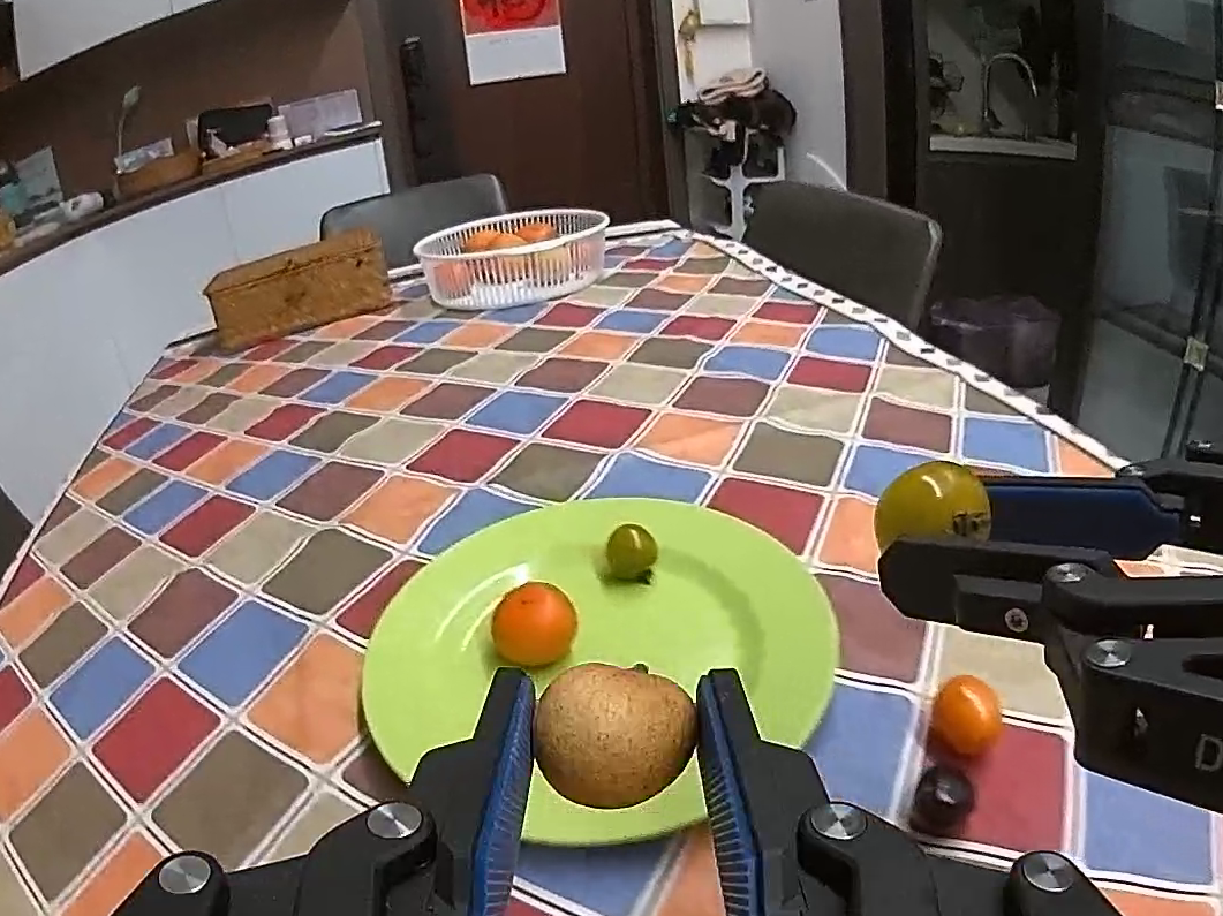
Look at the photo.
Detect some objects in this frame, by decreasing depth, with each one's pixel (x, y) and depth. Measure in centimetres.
1. black trash bin: [1012, 339], 206.1 cm
2. black chair: [400, 219], 121.8 cm
3. brown woven box: [345, 275], 88.3 cm
4. white plastic basket: [460, 272], 84.1 cm
5. black chair: [881, 256], 71.4 cm
6. green plate: [723, 592], 36.0 cm
7. orange tomato: [535, 625], 31.9 cm
8. orange tomato: [966, 714], 25.7 cm
9. black olive: [944, 796], 23.1 cm

